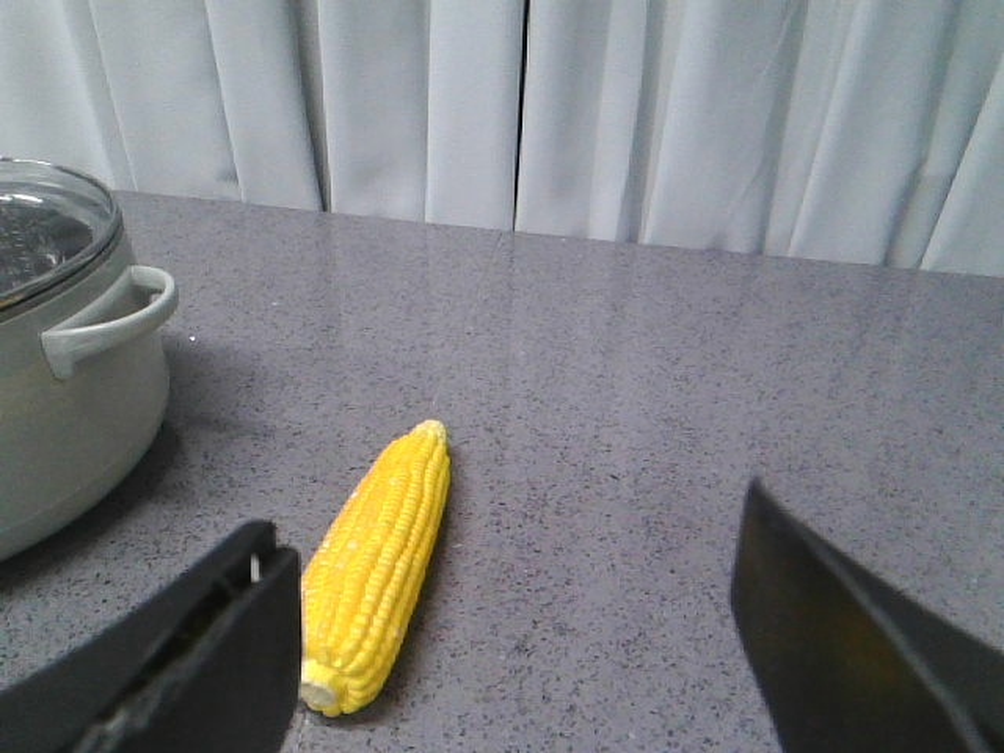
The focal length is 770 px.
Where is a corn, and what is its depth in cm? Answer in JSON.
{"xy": [361, 584], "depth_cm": 32.7}
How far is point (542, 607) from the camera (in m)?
0.379
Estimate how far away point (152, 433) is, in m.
0.436
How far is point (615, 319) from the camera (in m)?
0.629
